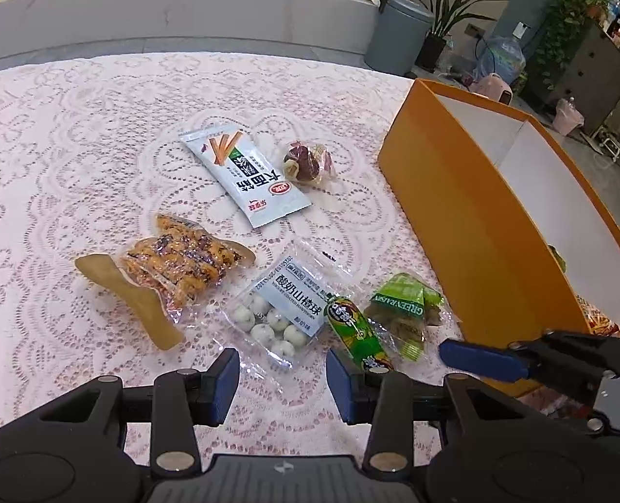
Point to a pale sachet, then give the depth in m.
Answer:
(245, 174), 0.325 m

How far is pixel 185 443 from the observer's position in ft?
0.20

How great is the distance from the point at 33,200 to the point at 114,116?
0.14m

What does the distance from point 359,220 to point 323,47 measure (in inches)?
63.99

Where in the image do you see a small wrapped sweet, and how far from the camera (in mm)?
[306, 162], 327 mm

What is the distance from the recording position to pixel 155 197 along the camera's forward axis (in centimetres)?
29.7

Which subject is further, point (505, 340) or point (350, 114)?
point (350, 114)

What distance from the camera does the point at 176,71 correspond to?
0.43m

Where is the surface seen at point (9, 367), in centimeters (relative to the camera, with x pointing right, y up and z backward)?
(-20.4, -7.8, -17.6)

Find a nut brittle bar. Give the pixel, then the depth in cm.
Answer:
[180, 264], 24.1 cm

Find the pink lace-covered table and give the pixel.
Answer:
[14, 179]

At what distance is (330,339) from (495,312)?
13.9 centimetres

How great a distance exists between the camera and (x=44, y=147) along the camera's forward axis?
295 mm

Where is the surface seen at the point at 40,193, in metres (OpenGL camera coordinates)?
(-0.245, 0.056, -0.263)

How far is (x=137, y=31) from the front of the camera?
1.29m

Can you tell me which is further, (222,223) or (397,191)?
(397,191)

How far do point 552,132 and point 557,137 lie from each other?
0.154 ft

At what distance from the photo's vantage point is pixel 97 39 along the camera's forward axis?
1.24 metres

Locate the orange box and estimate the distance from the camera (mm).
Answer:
(467, 218), 292 mm

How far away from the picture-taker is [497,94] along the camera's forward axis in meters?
1.55

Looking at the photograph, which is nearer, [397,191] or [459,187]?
[459,187]

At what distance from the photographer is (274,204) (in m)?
0.32
